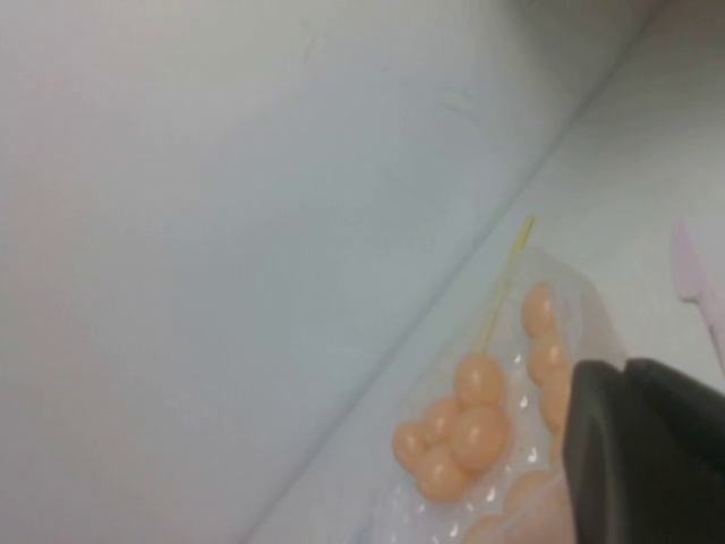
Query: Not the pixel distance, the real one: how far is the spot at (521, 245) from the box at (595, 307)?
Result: 21.3 centimetres
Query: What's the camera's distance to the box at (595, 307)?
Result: 48.4 centimetres
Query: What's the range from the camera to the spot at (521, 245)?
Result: 69.0 centimetres
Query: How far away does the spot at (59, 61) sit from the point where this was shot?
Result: 63.5 centimetres
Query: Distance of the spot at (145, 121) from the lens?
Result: 66.6 centimetres
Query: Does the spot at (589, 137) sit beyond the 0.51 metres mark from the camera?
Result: yes
